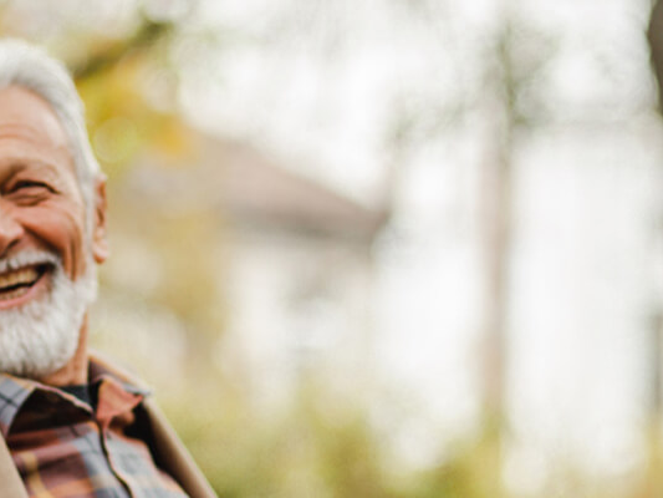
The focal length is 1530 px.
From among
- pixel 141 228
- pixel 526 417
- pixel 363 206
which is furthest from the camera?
pixel 363 206

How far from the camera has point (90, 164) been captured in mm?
2842

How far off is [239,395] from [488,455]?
1.33 metres

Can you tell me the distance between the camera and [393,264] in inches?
679

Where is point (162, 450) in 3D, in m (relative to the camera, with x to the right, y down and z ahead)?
(-0.32, 0.38, 2.86)

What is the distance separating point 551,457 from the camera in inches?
324

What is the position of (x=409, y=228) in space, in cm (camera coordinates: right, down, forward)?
(82, -22, 1671)

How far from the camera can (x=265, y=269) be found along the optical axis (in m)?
23.2

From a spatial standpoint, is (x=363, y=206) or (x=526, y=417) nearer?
(x=526, y=417)

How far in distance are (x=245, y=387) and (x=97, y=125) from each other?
7.10 feet

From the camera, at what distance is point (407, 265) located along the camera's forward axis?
63.0ft

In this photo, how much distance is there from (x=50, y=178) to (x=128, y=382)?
0.44m

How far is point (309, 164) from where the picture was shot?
9652 mm

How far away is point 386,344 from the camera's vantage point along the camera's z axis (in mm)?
12930

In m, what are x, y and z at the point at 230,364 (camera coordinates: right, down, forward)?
(-0.66, 0.76, 10.12)

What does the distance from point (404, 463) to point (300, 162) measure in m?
2.24

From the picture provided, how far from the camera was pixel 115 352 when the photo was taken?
1017 cm

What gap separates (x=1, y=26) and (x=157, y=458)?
430 centimetres

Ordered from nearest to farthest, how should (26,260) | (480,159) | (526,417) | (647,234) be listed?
(26,260)
(526,417)
(480,159)
(647,234)

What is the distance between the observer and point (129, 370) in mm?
3062

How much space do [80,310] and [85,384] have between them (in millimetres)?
169

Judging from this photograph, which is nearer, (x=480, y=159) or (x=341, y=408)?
(x=341, y=408)

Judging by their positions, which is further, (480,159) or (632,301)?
(632,301)
